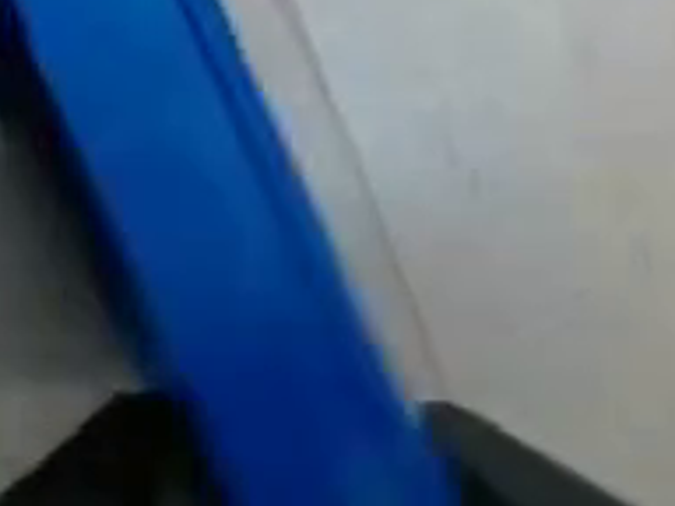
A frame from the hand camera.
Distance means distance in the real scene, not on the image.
<question>distance between the spot at pixel (546, 22) and the spot at pixel (275, 103)? A rough figure will do.</question>
<answer>About 3 cm.</answer>
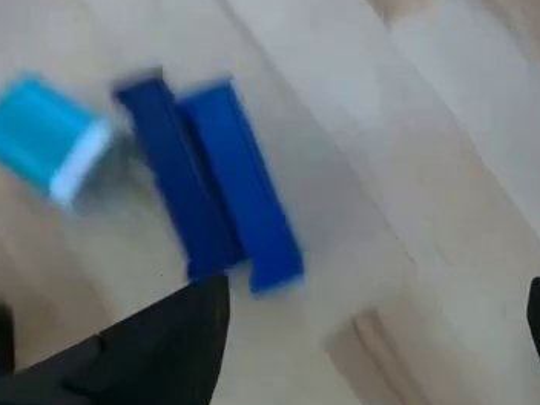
<question>distance between the spot at pixel (324, 218) and the spot at pixel (286, 186)? A rough figure will do.</question>
<answer>About 2 cm.</answer>
